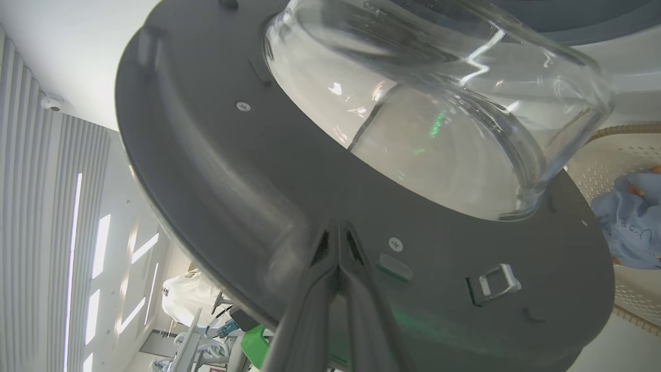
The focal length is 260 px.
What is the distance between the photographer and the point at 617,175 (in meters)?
0.40

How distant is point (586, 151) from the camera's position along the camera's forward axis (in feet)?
1.29

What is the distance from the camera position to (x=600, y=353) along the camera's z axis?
0.38 metres
